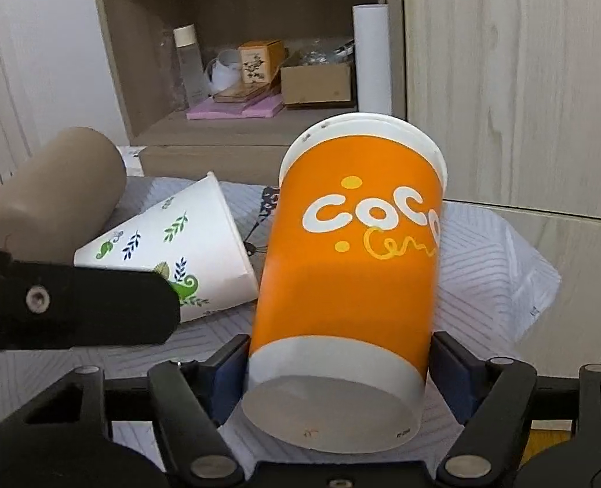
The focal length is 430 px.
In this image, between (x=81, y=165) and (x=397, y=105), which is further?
(x=397, y=105)

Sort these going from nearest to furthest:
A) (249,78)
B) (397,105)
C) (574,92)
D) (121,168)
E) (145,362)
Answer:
(145,362)
(121,168)
(574,92)
(397,105)
(249,78)

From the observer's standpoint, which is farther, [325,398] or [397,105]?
[397,105]

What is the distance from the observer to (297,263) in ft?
0.439

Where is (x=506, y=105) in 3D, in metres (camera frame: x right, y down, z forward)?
(0.214, -0.147, 0.408)

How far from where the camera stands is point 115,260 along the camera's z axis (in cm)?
18.6

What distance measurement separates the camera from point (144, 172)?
69.3 cm

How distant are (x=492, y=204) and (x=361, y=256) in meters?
0.412

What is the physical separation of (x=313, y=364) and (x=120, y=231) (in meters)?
0.130

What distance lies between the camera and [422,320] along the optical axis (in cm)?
12.5

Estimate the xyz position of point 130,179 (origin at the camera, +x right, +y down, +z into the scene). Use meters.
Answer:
(-0.148, -0.055, 0.356)

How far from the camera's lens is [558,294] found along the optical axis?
51.3cm

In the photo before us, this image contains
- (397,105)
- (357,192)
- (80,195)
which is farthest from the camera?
(397,105)

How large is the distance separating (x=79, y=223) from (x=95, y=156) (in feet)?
0.190

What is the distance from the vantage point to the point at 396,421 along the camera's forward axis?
0.378 feet

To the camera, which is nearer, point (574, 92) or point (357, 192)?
point (357, 192)

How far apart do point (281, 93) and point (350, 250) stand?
0.648m

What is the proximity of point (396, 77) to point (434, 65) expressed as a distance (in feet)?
0.375

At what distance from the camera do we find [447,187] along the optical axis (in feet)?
1.609

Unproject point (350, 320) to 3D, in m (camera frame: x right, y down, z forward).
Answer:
(0.013, 0.021, 0.116)

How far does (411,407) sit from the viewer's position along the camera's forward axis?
4.37 inches

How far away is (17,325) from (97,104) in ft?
4.085

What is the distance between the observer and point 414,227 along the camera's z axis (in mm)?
141
